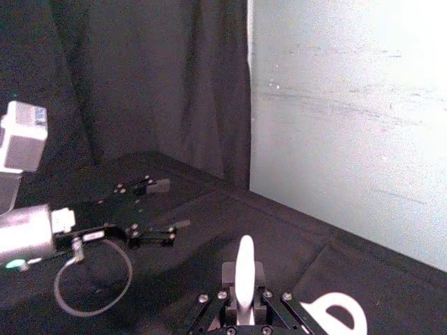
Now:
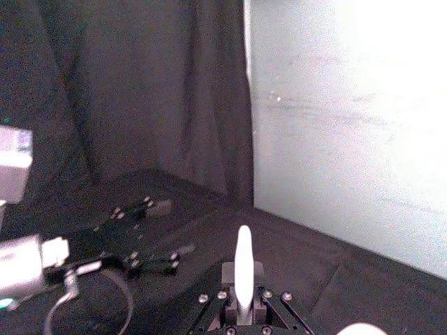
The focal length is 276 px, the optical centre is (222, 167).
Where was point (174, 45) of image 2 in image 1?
[177, 30]
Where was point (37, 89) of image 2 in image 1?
[41, 69]
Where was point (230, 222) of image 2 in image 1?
[226, 203]
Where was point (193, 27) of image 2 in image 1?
[196, 12]
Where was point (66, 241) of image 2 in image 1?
[72, 211]
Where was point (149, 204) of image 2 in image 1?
[149, 182]
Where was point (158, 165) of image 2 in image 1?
[158, 147]
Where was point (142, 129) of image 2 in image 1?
[143, 112]
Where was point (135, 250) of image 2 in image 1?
[136, 222]
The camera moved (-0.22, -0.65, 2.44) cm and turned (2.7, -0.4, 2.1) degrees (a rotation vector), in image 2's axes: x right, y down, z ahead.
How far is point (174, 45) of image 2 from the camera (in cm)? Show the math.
In image 1: (177, 30)
Lens distortion: small
Without the rotation = (177, 30) rotated by (-2.7, 0.4, -2.1) degrees = (175, 48)
Shift in y = 48 − 45 = 3 px, too small to triangulate
Estimated depth ≈ 72.1 cm
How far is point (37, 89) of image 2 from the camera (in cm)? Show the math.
In image 1: (41, 69)
Lens distortion: small
Without the rotation = (41, 69) rotated by (-2.7, 0.4, -2.1) degrees = (43, 90)
Shift in x = 43 − 37 = 6 px, too small to triangulate
Estimated depth ≈ 58.2 cm
